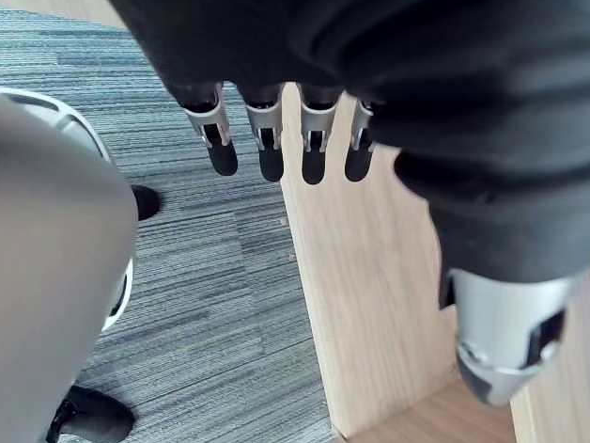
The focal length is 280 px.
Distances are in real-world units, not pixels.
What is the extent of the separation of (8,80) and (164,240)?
1.194ft

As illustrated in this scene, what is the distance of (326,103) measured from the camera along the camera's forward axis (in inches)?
4.83

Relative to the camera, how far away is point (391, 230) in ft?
2.118

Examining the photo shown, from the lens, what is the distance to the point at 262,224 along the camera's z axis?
2.026ft

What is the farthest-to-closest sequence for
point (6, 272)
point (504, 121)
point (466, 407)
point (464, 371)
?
point (466, 407), point (6, 272), point (464, 371), point (504, 121)

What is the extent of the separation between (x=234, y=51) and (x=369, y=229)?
600 mm

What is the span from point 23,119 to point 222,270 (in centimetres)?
45.7

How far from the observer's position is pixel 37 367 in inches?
6.02

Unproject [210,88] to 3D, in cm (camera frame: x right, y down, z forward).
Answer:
(-2.7, -4.2, 9.3)

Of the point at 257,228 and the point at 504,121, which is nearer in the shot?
the point at 504,121

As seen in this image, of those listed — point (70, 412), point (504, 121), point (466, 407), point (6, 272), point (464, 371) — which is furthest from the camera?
point (466, 407)

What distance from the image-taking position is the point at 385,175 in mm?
654

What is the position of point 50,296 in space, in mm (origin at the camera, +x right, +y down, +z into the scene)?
(-128, 39, 152)

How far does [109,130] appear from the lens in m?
0.536

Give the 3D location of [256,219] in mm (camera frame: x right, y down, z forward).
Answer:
(-81, -4, 614)

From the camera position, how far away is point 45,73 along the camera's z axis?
0.511m

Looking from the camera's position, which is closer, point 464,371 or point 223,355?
point 464,371

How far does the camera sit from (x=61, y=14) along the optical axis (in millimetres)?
474

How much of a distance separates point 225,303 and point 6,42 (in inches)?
23.25

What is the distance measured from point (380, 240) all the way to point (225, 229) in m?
0.341

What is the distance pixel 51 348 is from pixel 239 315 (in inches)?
17.42

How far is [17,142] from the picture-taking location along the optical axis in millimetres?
141

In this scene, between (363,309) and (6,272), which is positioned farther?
(363,309)
